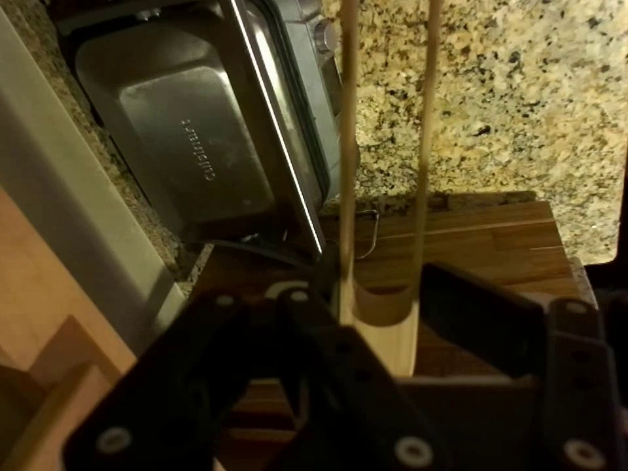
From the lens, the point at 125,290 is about 66.3 cm away.
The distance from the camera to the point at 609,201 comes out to 67.7 cm.
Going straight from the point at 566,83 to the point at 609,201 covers 19.5 cm.
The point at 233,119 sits 50.9 cm from the camera.
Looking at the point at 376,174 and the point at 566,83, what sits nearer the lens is the point at 566,83.
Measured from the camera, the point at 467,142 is 65.4 cm away.
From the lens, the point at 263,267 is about 71.8 cm away.
